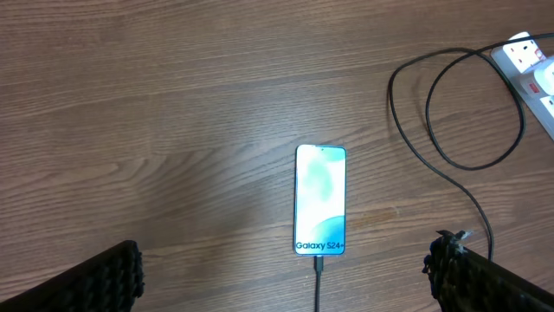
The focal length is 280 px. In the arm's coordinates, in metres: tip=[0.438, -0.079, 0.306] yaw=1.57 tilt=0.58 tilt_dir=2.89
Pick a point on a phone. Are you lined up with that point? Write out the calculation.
Phone: pixel (320, 198)
Going straight down, the gripper lands at: (241, 202)
Error right in the image ≈ 0.114 m
Error up in the image ≈ 0.005 m
Image right, in the arm's axes = (cos(yaw), sin(yaw)) = (cos(1.57), sin(1.57)) = (0.001, 1.000)
Image up, in the arm's axes = (-sin(yaw), cos(yaw)) = (-1.000, 0.001)
Move = error right × image right + error up × image up = 0.114 × (0.001, 1.000) + 0.005 × (-1.000, 0.001) = (-0.005, 0.114) m
Target = tip + move = (0.438, -0.079) + (-0.005, 0.114) = (0.433, 0.035) m
Length of the move = √((-0.005)² + 0.114²) = 0.114 m
Lined up (within 0.02 m)? 0.114 ≥ 0.02, so no
